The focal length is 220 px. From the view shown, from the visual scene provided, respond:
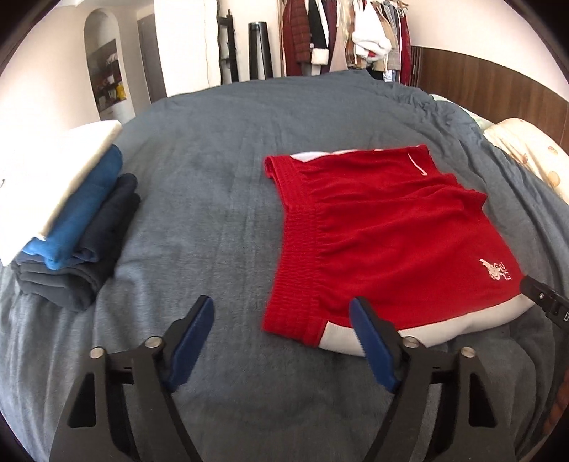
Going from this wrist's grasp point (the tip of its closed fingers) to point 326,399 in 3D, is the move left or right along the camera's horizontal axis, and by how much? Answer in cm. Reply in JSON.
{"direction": "right", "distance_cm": 2.8}

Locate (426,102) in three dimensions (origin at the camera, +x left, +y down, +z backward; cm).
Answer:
(-61.5, -59.3, -63.7)

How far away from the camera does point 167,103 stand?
36.56 inches

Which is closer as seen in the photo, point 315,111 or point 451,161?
point 451,161

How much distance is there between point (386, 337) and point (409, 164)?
313mm

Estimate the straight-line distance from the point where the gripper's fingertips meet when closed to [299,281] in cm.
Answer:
3.0

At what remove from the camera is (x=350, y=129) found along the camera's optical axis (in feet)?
1.39

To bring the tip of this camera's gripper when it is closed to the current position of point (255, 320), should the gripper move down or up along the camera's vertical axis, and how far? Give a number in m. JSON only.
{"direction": "down", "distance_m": 0.022}

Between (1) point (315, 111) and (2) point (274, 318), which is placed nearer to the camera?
(2) point (274, 318)

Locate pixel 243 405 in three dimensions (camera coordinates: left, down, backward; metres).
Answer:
(0.024, 0.101, -0.106)

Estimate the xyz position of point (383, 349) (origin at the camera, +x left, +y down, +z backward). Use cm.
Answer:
(-3.7, 4.0, -6.8)

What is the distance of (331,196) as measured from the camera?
0.753ft

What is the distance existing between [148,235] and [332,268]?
200 millimetres

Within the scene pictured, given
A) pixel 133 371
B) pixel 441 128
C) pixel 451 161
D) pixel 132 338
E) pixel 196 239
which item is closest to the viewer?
pixel 133 371

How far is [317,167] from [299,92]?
0.67m

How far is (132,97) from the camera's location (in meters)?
2.12

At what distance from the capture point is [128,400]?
0.09 metres

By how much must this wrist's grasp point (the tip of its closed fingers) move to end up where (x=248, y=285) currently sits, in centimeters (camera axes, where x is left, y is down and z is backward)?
(2.6, 0.0, -4.0)

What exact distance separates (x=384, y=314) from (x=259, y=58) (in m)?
1.91

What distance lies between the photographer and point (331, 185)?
242 millimetres

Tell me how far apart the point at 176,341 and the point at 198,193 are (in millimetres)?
229

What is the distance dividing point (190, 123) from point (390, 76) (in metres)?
1.49

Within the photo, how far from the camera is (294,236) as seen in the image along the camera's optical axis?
19.4 centimetres

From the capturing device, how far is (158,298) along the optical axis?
0.522ft

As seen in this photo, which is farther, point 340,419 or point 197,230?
point 197,230

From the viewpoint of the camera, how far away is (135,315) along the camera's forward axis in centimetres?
14.6

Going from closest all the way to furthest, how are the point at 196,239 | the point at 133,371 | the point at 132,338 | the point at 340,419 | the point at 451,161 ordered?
the point at 133,371
the point at 340,419
the point at 132,338
the point at 196,239
the point at 451,161
